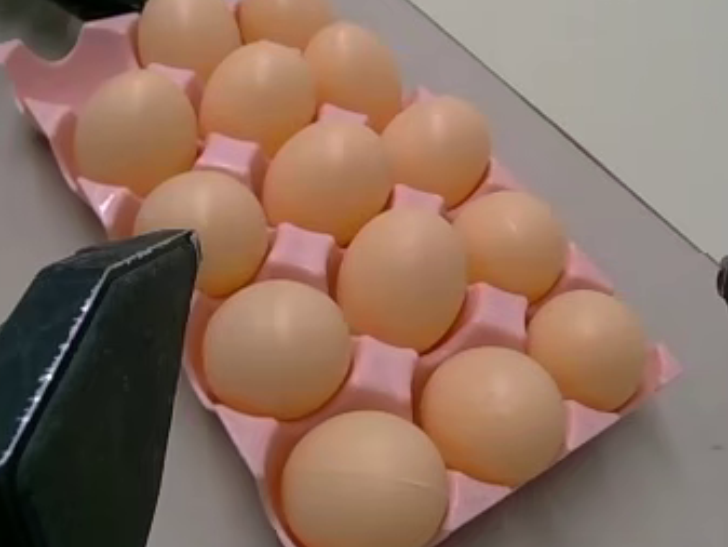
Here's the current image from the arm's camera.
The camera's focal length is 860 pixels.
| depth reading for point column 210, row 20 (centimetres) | 32.9 |
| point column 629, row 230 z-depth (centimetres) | 35.5 |
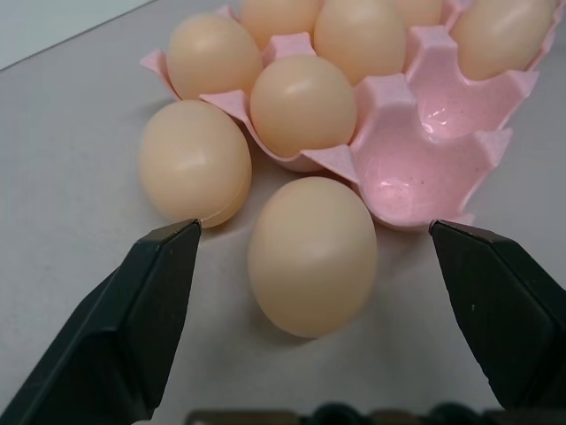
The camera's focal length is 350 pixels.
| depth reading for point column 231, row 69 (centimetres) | 12.6 |
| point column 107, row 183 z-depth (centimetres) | 13.4 |
